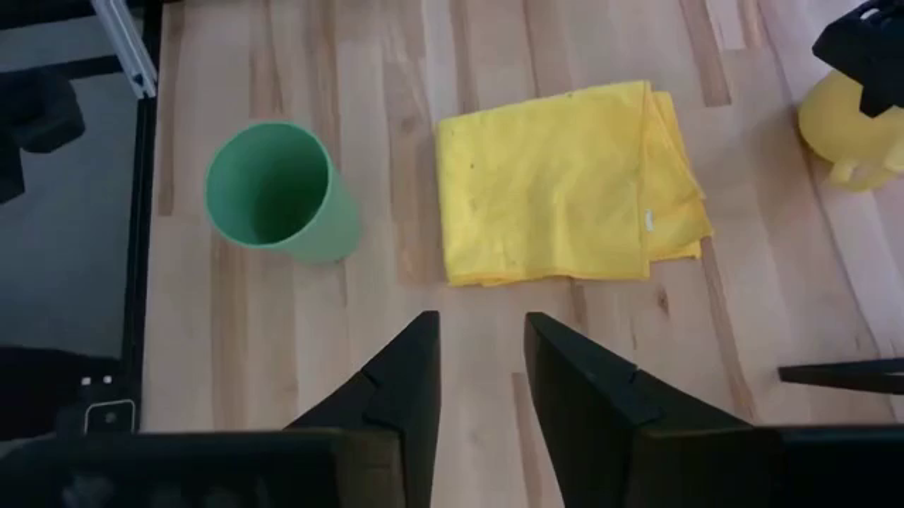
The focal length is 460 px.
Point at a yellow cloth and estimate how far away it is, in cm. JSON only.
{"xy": [572, 196], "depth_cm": 38.3}
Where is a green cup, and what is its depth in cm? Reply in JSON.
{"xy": [277, 198], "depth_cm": 37.1}
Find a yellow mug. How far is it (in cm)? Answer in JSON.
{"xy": [855, 140], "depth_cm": 33.2}
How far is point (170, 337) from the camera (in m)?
0.410
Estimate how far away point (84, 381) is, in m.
0.368
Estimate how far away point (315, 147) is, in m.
0.312
